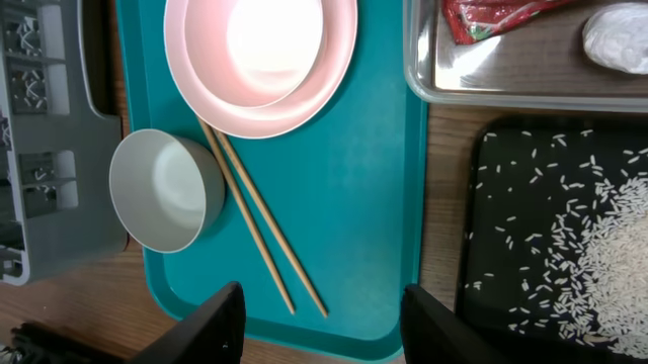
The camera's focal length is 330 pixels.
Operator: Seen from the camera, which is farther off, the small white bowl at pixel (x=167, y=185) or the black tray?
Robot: small white bowl
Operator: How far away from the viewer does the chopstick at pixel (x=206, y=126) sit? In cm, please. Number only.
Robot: 32.9
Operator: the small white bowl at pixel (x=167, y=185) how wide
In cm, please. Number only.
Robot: 12.0
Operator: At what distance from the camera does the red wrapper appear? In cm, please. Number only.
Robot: 23.0
